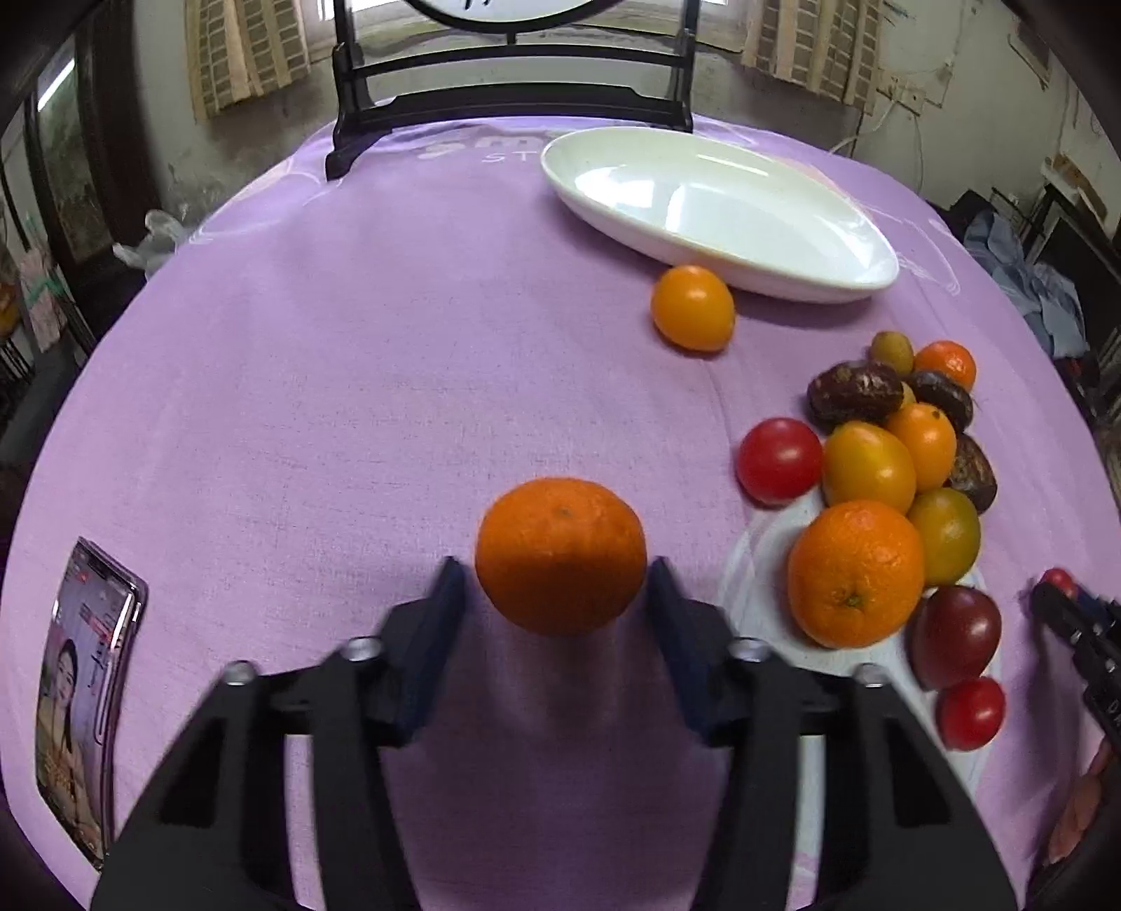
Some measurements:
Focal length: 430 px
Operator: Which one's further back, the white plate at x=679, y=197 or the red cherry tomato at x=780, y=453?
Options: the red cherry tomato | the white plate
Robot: the white plate
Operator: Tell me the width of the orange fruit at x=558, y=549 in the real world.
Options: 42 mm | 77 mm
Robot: 42 mm
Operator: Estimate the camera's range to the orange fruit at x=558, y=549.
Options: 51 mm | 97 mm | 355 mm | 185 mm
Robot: 97 mm
